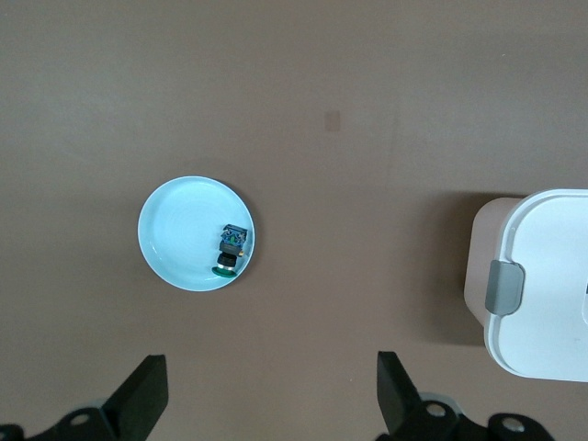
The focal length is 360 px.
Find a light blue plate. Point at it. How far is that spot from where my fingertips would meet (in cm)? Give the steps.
Where the fingertips would meet: pixel (274, 359), depth ≈ 16.4 cm
Light blue plate: pixel (185, 216), depth ≈ 56.8 cm
Ahead = object depth - fingertip depth = 56.8 - 16.4 = 40.4 cm
Right of the fingertips ≈ -16.8 cm
Down from the fingertips ≈ -7.5 cm
Straight-line distance = sqrt(ahead^2 + right^2 + down^2) = sqrt(40.4^2 + (-16.8)^2 + (-7.5)^2) = 44.4 cm
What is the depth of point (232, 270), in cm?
56.4
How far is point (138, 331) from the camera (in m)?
0.61
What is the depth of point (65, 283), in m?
0.60
